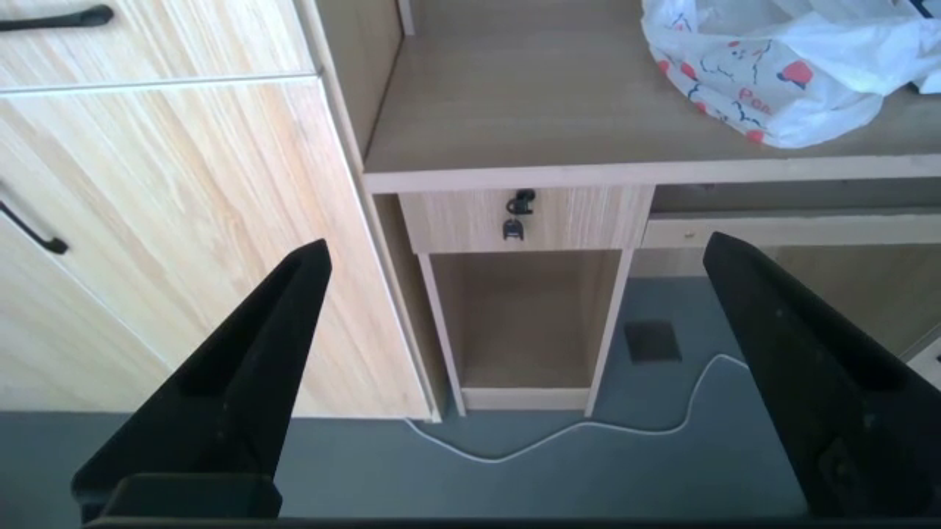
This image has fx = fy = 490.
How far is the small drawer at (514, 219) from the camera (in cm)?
56.8
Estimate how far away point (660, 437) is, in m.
1.000
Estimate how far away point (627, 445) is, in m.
0.993
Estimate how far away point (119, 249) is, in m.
0.603
